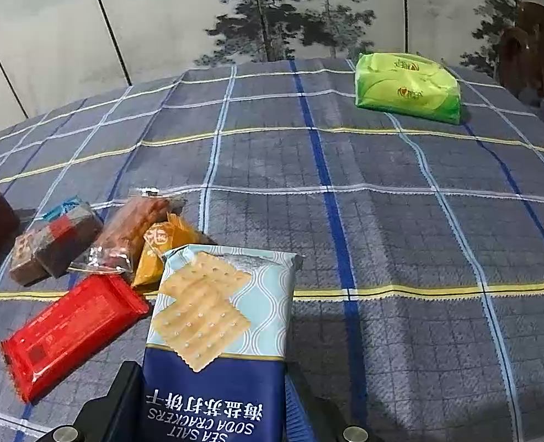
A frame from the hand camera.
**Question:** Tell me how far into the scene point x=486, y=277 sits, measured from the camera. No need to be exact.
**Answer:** Roughly 21 centimetres.

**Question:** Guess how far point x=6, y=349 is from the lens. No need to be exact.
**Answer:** Roughly 18 centimetres.

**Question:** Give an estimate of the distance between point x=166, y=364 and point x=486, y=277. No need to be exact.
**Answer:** Roughly 22 centimetres.

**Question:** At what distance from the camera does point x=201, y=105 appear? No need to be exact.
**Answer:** Roughly 46 centimetres.

